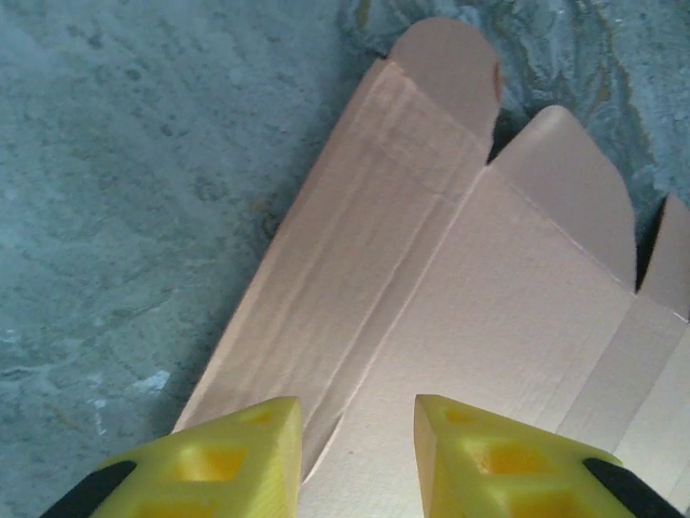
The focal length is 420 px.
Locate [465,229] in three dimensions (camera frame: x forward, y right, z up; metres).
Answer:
(0.135, 0.037, 0.010)

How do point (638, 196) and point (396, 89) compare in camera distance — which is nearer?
point (396, 89)

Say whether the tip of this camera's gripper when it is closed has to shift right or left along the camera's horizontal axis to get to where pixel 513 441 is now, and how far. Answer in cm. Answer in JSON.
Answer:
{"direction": "right", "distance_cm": 2.6}

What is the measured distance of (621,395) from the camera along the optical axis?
0.205 meters

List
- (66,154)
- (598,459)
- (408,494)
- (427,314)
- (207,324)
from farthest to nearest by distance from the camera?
1. (408,494)
2. (427,314)
3. (207,324)
4. (66,154)
5. (598,459)

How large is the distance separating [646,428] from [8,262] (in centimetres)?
28.4

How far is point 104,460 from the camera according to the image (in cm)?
10.7

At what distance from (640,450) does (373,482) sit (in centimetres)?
17.3

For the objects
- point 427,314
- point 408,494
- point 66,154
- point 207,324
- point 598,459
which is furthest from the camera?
point 408,494

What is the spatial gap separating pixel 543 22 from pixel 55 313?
15.3 cm

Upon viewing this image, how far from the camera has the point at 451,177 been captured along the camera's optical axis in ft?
0.418

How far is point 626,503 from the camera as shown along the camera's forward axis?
52 mm

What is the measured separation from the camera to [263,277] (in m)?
0.111

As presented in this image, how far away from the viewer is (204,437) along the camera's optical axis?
0.234 feet

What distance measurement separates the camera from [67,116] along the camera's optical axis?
0.277 ft

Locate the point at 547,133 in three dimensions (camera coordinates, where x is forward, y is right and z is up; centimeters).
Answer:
(13.9, 6.5, 4.2)

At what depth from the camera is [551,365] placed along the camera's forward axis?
0.572 feet

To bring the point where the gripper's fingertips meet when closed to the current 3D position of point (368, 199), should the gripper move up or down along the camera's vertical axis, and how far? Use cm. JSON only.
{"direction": "up", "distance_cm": 5.2}

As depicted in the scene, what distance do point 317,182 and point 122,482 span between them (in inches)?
3.02

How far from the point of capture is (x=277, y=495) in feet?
0.226

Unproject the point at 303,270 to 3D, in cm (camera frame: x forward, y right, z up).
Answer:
(11.6, -1.3, -0.3)

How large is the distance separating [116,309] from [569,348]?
0.168 meters

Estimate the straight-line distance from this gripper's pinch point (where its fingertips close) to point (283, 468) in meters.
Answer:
0.024

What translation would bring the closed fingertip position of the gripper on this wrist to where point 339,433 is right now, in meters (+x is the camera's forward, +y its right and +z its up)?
(0.044, -0.005, -0.021)

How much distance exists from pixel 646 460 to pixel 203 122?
0.924 feet

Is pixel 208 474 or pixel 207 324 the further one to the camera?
pixel 207 324

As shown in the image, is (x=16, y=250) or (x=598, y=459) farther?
(x=16, y=250)
